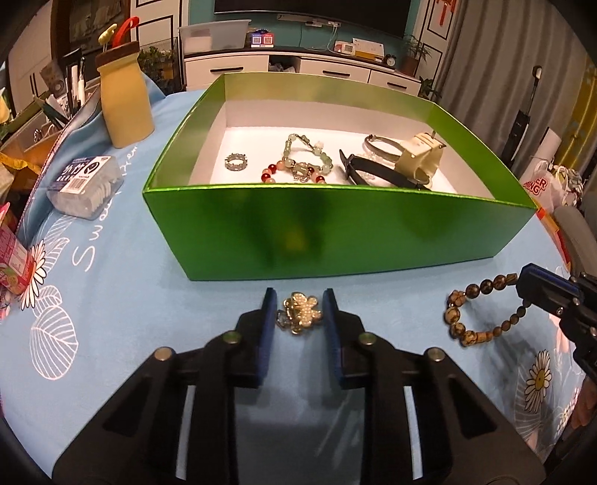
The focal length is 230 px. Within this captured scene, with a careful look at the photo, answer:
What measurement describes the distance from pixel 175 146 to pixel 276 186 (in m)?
0.068

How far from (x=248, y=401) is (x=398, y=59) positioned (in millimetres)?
2587

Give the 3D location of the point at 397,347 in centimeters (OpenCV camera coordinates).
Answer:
(5.9, 6.6, 11.7)

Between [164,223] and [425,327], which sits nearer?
[164,223]

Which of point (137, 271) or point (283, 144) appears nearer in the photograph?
point (137, 271)

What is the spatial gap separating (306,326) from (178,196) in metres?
0.089

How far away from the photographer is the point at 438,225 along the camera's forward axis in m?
0.111

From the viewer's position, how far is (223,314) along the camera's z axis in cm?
12.1

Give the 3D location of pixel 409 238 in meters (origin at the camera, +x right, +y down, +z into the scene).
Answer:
(0.062, 0.001, 0.117)

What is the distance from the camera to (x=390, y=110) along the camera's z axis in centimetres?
24.7

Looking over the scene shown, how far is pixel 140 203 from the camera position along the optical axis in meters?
0.164

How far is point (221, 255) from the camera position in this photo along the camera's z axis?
11.1 cm

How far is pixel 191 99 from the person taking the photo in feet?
1.026

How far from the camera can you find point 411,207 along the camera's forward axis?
0.317ft

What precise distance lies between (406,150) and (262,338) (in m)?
0.167

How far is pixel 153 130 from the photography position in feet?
0.812

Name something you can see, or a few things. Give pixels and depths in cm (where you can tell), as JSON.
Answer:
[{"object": "cream-strap watch", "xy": [419, 159], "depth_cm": 16.3}, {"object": "clear plastic box", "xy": [88, 187]}, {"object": "green box", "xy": [335, 239], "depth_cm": 10.9}, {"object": "gold brooch", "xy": [300, 316], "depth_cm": 11.7}, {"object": "worktop", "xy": [112, 336]}, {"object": "bracelet", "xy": [481, 313]}]

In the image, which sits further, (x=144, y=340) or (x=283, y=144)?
(x=283, y=144)
